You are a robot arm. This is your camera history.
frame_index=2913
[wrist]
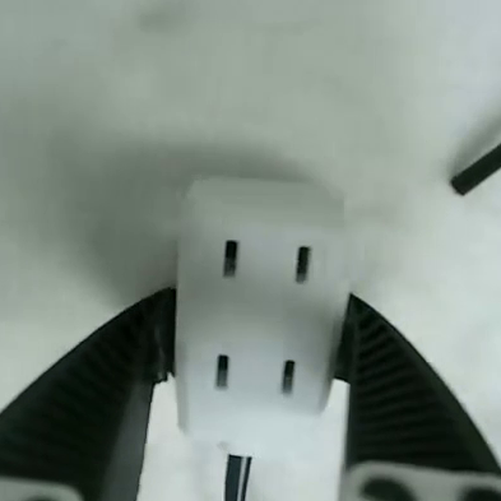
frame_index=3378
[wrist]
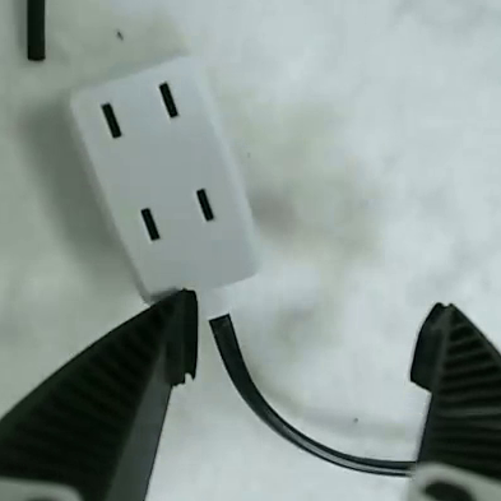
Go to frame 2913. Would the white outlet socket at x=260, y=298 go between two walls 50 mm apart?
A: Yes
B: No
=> A
